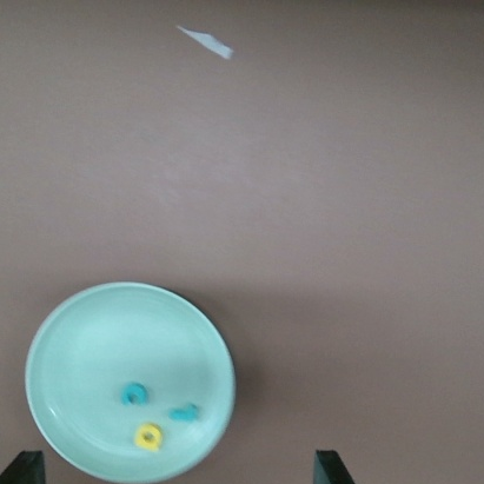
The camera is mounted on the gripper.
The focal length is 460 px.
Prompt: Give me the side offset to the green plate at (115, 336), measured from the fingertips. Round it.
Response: left by 8 centimeters

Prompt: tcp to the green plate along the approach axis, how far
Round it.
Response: 28 centimeters

